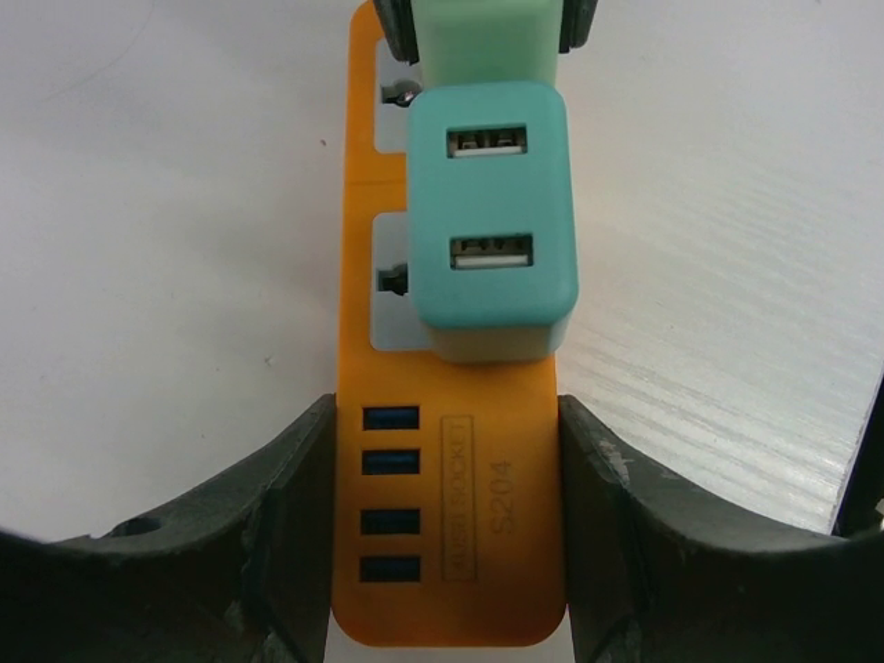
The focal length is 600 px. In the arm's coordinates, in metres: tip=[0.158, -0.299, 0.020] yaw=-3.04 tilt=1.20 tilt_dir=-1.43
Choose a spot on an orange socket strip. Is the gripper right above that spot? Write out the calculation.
Orange socket strip: at (456, 586)
Going straight down, the gripper lands at: (451, 408)
Error right in the picture ≈ 0.002 m
Error up in the picture ≈ -0.039 m
Picture right, in the arm's axes = (cos(yaw), sin(yaw)) = (cos(-3.04), sin(-3.04)) = (-0.995, -0.101)
Picture up, in the arm's axes = (-sin(yaw), cos(yaw)) = (0.101, -0.995)
Move = error right × picture right + error up × picture up = 0.002 × (-0.995, -0.101) + (-0.039) × (0.101, -0.995) = (-0.006, 0.039) m
Target = tip + move = (0.158, -0.299) + (-0.006, 0.039) = (0.152, -0.260) m
Length of the move = √((-0.006)² + 0.039²) = 0.039 m
Lined up (within 0.02 m)? 0.039 ≥ 0.02, so no
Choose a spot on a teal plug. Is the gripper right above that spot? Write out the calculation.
Teal plug: at (488, 176)
Going straight down, the gripper lands at: (451, 408)
Error right in the picture ≈ 0.013 m
Error up in the picture ≈ 0.023 m
Picture right, in the arm's axes = (cos(yaw), sin(yaw)) = (cos(-3.04), sin(-3.04)) = (-0.995, -0.101)
Picture up, in the arm's axes = (-sin(yaw), cos(yaw)) = (0.101, -0.995)
Move = error right × picture right + error up × picture up = 0.013 × (-0.995, -0.101) + 0.023 × (0.101, -0.995) = (-0.011, -0.024) m
Target = tip + move = (0.158, -0.299) + (-0.011, -0.024) = (0.147, -0.323) m
Length of the move = √((-0.011)² + (-0.024)²) = 0.026 m
Lined up (within 0.02 m)? 0.026 ≥ 0.02, so no
